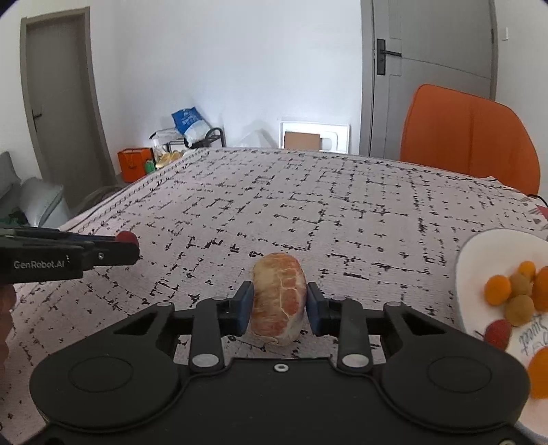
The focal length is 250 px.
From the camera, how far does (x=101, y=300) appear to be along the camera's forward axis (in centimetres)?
18.3

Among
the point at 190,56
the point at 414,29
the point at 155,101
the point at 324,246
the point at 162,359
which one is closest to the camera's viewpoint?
the point at 162,359

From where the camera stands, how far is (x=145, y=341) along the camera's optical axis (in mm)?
60

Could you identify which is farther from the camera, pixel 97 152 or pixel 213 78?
pixel 97 152

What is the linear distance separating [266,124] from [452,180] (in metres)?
1.551

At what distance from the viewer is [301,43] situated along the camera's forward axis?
1.312 meters

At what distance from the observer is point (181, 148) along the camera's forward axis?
1.872 metres

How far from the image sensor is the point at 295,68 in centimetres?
142.0

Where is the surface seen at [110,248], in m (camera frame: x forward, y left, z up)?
(0.154, 0.123, -0.016)

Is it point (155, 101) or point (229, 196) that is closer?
point (229, 196)

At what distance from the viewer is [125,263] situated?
0.168 metres

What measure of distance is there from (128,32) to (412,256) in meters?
2.674

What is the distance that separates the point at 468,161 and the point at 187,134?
1722 mm

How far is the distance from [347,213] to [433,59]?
151.2 cm

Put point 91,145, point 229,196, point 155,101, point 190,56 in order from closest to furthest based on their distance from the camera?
point 229,196 → point 190,56 → point 155,101 → point 91,145

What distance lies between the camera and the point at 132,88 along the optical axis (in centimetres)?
183.4

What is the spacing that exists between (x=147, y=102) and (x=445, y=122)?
89.99 inches

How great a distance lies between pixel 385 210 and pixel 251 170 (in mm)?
216

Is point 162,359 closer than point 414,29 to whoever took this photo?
Yes

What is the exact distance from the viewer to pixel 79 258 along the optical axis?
0.114m

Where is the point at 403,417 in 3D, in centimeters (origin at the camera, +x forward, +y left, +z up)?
(3.6, -2.4, -3.8)

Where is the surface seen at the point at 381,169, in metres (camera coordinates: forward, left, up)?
(0.384, -0.161, 0.091)

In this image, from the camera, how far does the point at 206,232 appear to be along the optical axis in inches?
10.00
